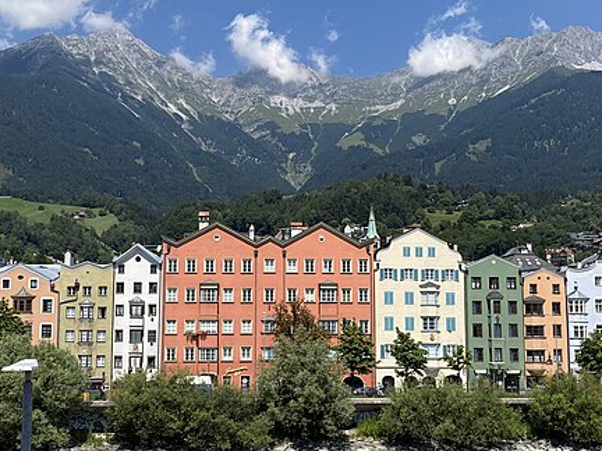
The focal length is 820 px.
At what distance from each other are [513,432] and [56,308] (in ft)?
139

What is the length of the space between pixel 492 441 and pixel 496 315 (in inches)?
803

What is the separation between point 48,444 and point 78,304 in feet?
70.2

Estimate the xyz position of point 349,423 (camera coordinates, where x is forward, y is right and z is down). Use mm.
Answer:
(60107, 3565, 14756)

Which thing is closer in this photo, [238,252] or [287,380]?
[287,380]

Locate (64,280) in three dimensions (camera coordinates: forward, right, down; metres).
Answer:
(76.03, -21.94, 5.18)

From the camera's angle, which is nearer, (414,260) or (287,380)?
(287,380)

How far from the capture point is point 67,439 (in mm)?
56078

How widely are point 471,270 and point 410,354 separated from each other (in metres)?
12.2

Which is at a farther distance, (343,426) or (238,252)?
(238,252)

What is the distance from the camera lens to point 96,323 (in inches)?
2952

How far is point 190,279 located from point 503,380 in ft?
101

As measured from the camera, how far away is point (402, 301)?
76594 mm

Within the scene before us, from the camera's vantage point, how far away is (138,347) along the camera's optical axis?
2940 inches

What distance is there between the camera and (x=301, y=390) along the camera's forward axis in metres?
57.0

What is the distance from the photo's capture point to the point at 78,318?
75002mm

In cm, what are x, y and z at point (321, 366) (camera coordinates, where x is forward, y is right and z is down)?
(5803, 144, 1013)

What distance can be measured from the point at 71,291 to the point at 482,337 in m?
38.6

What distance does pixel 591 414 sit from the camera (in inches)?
2273

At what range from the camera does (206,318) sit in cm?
7457

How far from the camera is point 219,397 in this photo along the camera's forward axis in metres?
57.0
